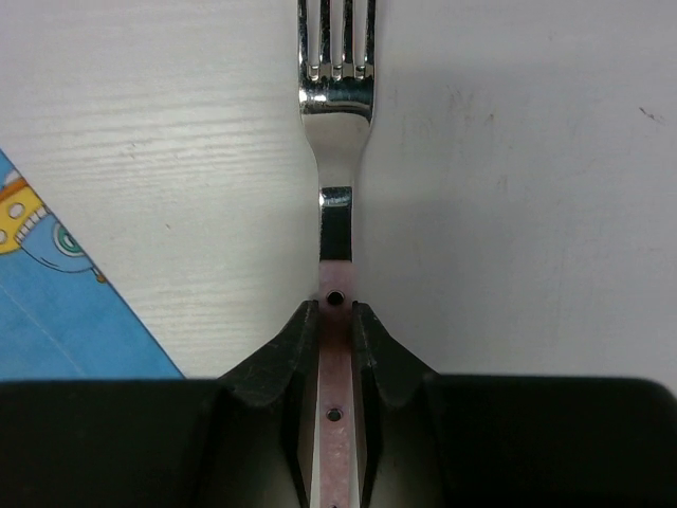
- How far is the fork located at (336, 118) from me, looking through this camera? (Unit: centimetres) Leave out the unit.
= 13.1
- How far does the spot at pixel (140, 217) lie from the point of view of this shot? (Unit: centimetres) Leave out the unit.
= 14.0
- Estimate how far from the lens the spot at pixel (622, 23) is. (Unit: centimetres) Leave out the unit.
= 13.3
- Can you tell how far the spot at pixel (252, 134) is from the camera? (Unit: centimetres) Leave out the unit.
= 13.5
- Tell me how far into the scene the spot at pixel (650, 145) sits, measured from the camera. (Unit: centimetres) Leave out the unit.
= 14.3
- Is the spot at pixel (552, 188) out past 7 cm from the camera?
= Yep.
